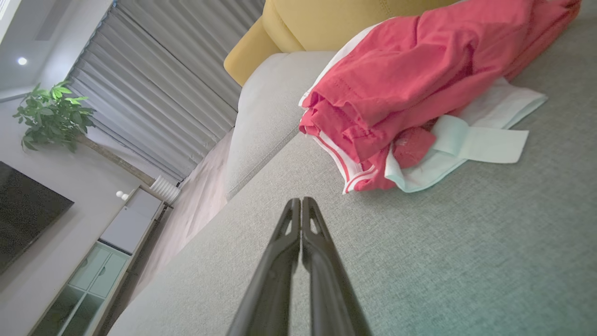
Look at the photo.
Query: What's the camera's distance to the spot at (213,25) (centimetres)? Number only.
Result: 294.6
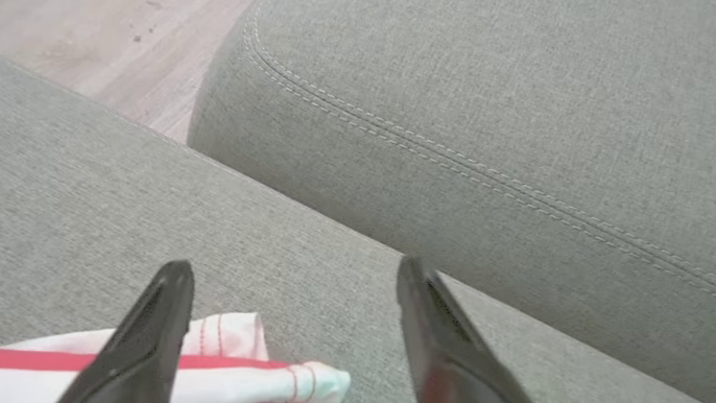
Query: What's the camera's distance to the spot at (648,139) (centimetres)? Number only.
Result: 31.2
